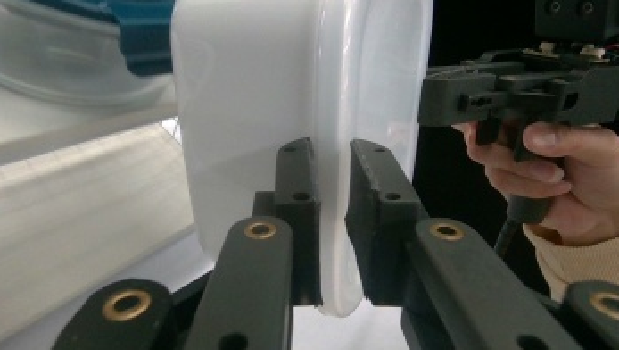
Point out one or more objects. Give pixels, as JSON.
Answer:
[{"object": "bowl", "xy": [61, 22]}]

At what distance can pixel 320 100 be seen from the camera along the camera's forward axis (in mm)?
120

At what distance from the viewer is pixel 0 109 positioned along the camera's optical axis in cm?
18.8

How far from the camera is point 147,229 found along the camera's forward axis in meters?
0.39

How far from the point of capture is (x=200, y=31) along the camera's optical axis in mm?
143

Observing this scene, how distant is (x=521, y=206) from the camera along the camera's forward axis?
0.870ft

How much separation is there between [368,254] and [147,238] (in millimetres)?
349

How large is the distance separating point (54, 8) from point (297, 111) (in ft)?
0.42

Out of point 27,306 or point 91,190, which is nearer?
point 27,306

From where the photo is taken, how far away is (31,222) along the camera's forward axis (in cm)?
33.9

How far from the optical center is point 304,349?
39.5 centimetres

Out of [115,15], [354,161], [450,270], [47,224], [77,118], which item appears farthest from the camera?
[47,224]

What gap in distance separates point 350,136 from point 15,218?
35.0cm

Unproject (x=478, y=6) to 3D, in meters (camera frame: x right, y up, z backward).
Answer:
(0.476, 0.474, -1.095)

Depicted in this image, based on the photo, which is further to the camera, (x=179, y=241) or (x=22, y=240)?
(x=179, y=241)

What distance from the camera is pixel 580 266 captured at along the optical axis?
280 mm

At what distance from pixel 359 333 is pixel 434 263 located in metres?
0.41

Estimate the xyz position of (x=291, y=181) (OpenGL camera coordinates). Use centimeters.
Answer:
(-0.4, -0.2, -9.0)
